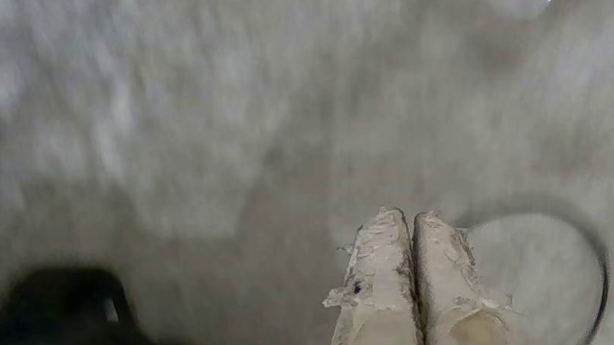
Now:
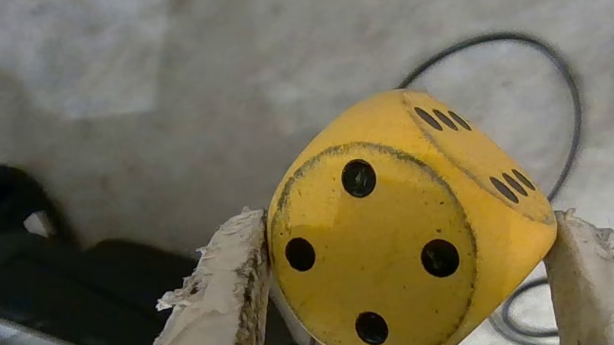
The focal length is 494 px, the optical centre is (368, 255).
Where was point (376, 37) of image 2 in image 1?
[429, 198]
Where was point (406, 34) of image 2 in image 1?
[455, 198]
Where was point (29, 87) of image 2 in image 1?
[138, 208]
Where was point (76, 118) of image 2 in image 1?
[169, 236]
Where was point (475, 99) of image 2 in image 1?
[511, 258]
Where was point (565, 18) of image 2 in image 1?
[591, 199]
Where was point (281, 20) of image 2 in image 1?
[352, 177]
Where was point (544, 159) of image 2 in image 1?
[572, 318]
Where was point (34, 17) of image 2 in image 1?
[159, 157]
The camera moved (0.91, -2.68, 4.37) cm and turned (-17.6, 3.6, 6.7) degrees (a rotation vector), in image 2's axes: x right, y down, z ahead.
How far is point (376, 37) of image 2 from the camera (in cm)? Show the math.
In image 1: (429, 198)
Lens distortion: small
Corrected for the turn = (429, 198) rotated by (17.6, -3.6, -6.7) degrees = (385, 29)
Parallax in x = 385 - 376 = 9 px, too small to triangulate
Depth by eye ≈ 43.3 cm
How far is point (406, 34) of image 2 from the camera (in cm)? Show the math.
In image 1: (455, 198)
Lens distortion: small
Corrected for the turn = (455, 198) rotated by (17.6, -3.6, -6.7) degrees = (412, 26)
Parallax in y = 26 - 34 = -8 px, too small to triangulate
Depth by eye ≈ 43.3 cm
